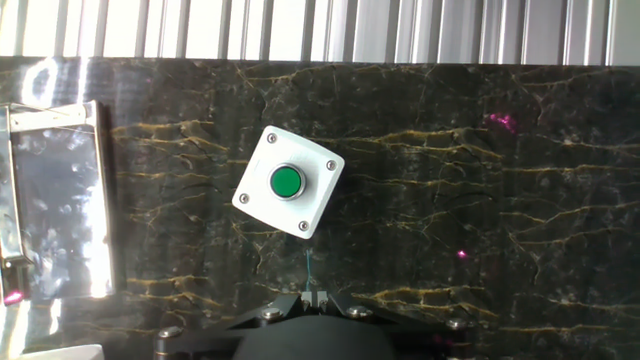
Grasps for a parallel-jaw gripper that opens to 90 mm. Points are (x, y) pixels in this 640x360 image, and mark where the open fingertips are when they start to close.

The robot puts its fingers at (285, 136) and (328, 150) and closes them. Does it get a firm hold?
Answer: No

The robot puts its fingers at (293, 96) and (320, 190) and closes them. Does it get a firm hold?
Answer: No

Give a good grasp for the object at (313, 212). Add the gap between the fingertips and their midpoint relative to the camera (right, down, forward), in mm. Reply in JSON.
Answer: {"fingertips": [[241, 159], [340, 206]], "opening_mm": 90, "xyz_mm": [-27, 5, 370]}

